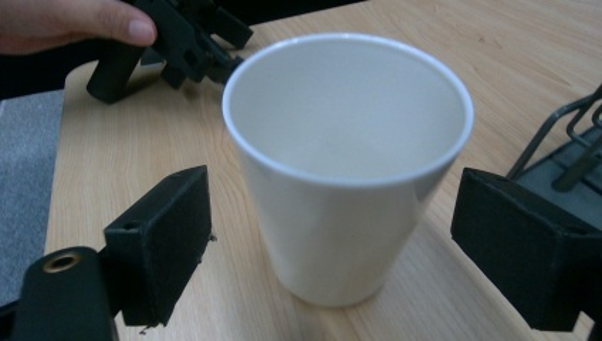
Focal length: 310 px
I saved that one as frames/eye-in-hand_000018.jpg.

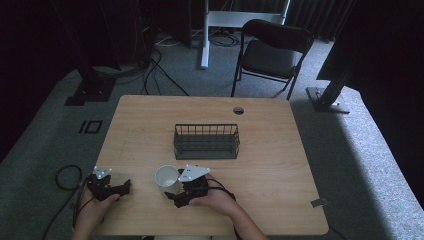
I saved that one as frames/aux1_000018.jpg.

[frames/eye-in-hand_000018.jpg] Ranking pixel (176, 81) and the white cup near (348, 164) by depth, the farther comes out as pixel (176, 81).
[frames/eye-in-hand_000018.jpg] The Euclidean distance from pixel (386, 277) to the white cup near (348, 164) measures 0.064 metres.
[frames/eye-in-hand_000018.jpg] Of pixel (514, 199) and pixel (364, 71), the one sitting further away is pixel (364, 71).
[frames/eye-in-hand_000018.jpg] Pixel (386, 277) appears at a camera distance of 0.158 metres.
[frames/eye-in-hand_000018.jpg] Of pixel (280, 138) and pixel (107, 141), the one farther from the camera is pixel (107, 141).
